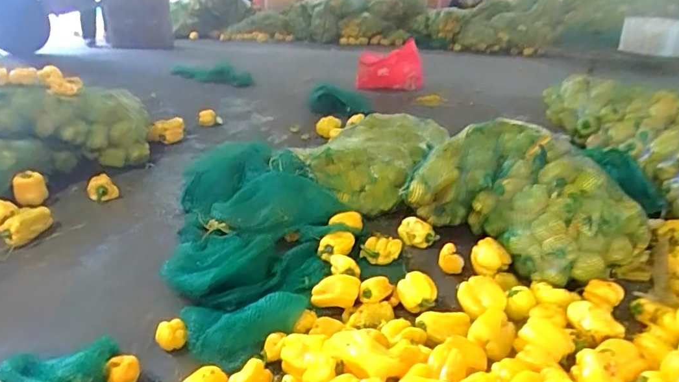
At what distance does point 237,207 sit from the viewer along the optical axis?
144.7 centimetres

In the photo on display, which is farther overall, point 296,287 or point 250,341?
point 296,287

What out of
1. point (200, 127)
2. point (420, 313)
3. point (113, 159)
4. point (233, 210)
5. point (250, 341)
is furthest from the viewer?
point (200, 127)

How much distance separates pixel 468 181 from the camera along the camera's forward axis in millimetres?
1432

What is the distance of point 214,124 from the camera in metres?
2.339

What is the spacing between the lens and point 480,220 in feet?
4.731

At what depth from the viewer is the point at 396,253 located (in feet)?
4.476

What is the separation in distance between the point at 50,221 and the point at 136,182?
339 millimetres

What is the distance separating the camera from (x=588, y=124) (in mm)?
2140

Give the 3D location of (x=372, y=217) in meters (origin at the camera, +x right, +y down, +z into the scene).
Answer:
(0.105, 0.082, 1.545)

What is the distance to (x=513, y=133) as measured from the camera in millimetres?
1464

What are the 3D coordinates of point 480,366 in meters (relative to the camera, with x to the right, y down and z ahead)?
(0.279, 0.347, 0.975)

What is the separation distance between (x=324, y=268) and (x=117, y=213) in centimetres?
75.0

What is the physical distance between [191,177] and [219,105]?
91.2cm

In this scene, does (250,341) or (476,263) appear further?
(476,263)

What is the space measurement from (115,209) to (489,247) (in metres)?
1.176

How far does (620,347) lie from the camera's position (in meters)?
1.029

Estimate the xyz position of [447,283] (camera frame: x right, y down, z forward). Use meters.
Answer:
(0.289, 0.248, 1.319)

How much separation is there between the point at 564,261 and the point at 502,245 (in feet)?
0.510

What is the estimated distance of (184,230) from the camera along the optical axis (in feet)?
4.905

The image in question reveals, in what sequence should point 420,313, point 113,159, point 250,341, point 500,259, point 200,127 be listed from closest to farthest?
1. point 250,341
2. point 420,313
3. point 500,259
4. point 113,159
5. point 200,127

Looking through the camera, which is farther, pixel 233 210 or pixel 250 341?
pixel 233 210

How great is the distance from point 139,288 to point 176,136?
101.7cm
